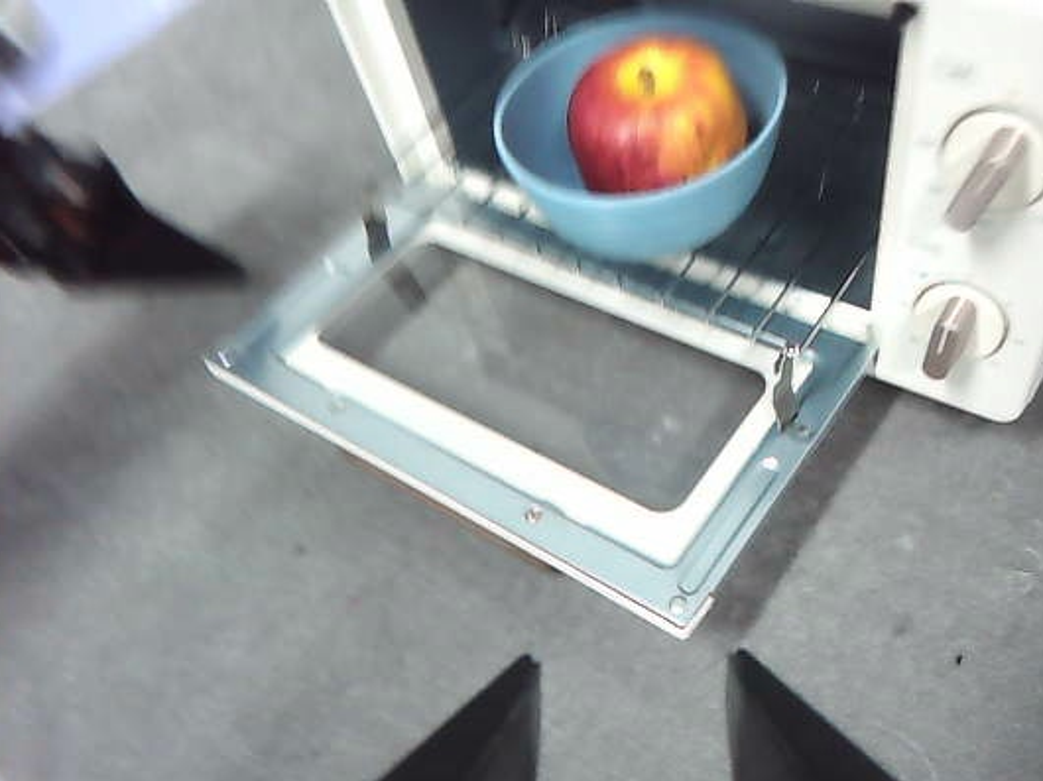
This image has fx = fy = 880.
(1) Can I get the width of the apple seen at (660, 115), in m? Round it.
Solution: Approx. 0.07 m.
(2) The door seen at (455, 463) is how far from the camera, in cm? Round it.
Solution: Approx. 38 cm.
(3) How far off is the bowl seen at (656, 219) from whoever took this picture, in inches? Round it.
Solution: Approx. 14 in.
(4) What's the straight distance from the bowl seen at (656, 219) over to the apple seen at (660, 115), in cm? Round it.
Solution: Approx. 4 cm.
